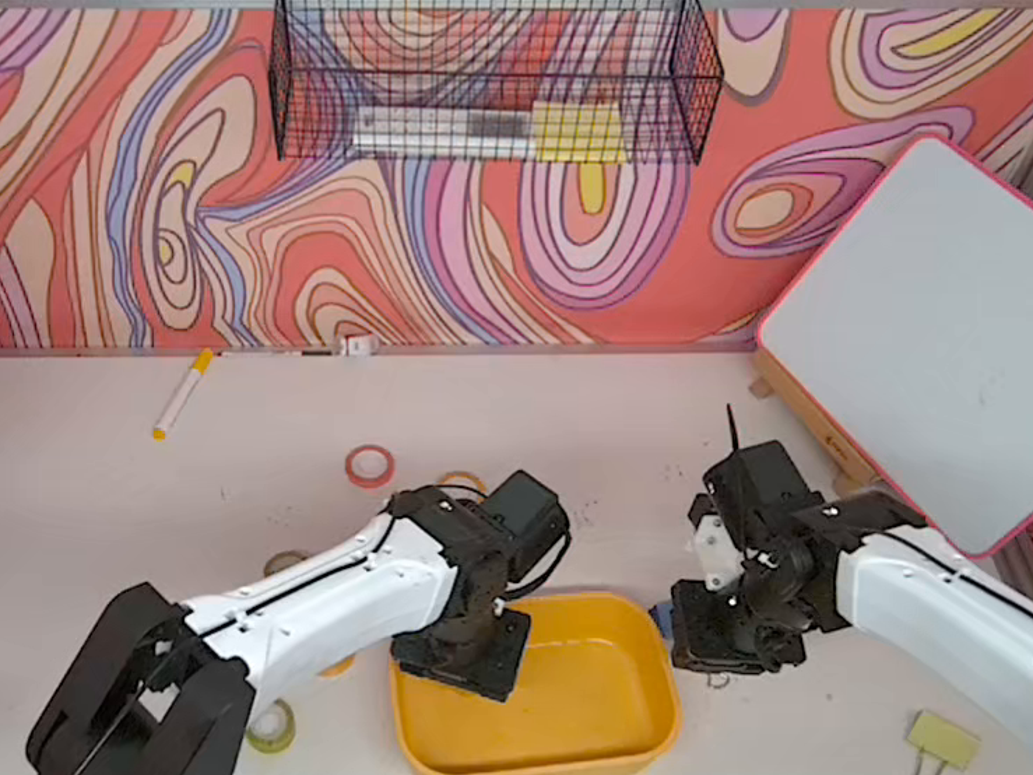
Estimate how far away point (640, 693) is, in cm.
94.0
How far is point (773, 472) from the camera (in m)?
0.73
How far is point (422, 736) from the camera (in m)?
0.92
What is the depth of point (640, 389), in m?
1.19
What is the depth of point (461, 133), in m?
0.83
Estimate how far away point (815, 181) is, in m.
1.10
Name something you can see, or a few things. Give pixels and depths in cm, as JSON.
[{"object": "items in back basket", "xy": [386, 129], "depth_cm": 83.3}, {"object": "white board pink edge", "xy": [990, 372], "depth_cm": 97.8}]
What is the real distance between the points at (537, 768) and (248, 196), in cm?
65.8
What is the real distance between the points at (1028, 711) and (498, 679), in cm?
37.6
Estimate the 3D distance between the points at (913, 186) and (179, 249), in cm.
78.3
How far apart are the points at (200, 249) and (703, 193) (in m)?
0.56
